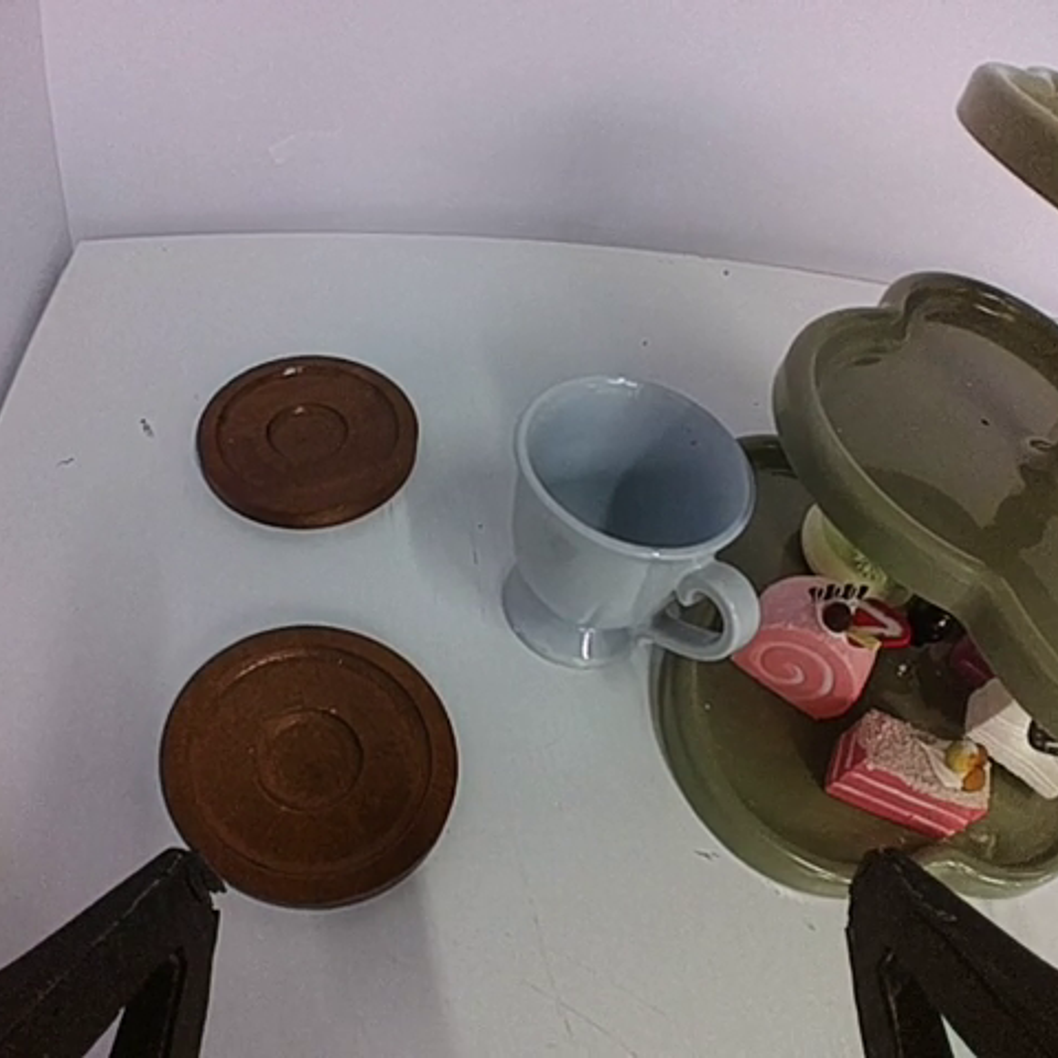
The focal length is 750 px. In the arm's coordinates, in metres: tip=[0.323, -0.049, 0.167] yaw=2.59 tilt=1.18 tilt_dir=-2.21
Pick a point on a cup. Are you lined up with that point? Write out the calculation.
Cup: pixel (633, 490)
Spot straight below the gripper: (438, 993)
Offset right in the picture ≈ 0.065 m
Offset up in the picture ≈ 0.190 m
Picture right, in the arm's axes = (cos(yaw), sin(yaw)) = (cos(2.59), sin(2.59)) = (-0.852, 0.524)
Picture up, in the arm's axes = (-sin(yaw), cos(yaw)) = (-0.524, -0.852)
Move = offset right × picture right + offset up × picture up = 0.065 × (-0.852, 0.524) + 0.190 × (-0.524, -0.852) = (-0.155, -0.128) m
New position = tip + move = (0.323, -0.049) + (-0.155, -0.128) = (0.168, -0.177) m
Length of the move = √((-0.155)² + (-0.128)²) = 0.201 m
Lined up (within 0.02 m)? 0.201 ≥ 0.02, so no
